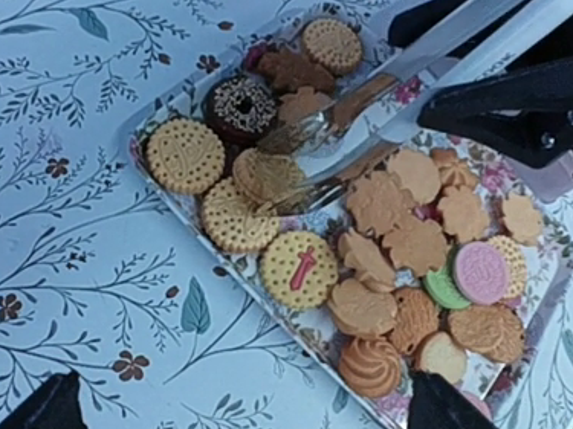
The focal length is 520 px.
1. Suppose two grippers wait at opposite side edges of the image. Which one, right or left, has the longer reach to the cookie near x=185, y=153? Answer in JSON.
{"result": "right"}
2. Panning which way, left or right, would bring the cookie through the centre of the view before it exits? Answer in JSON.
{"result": "left"}
